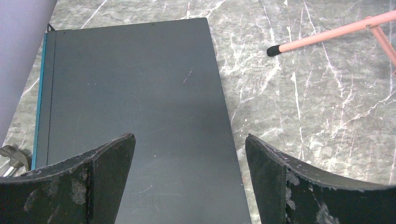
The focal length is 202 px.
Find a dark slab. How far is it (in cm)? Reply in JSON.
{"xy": [130, 93], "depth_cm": 32.1}
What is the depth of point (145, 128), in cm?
30.5
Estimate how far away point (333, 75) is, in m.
0.405
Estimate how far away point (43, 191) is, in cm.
6.1
